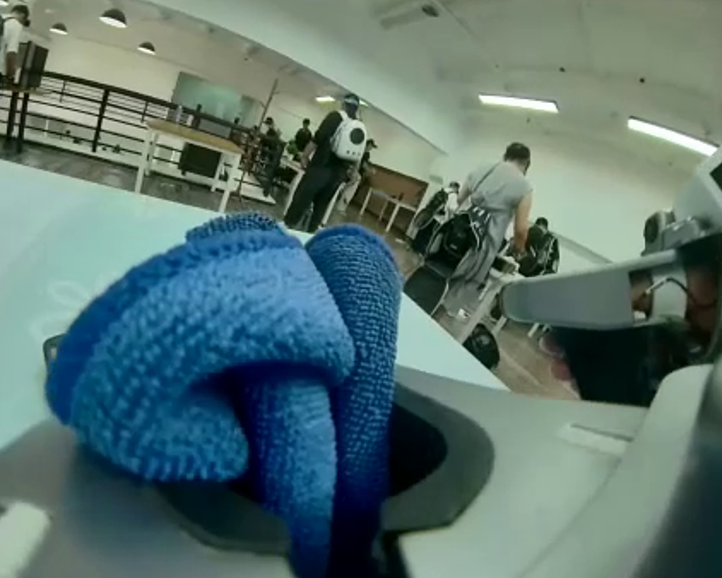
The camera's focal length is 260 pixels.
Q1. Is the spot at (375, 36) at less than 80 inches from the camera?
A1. nope

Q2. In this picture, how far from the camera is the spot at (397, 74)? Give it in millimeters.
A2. 3482 millimeters

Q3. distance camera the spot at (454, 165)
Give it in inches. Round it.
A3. 202 inches

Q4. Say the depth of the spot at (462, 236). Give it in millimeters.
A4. 1685 millimeters

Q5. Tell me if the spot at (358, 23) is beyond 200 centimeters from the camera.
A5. yep

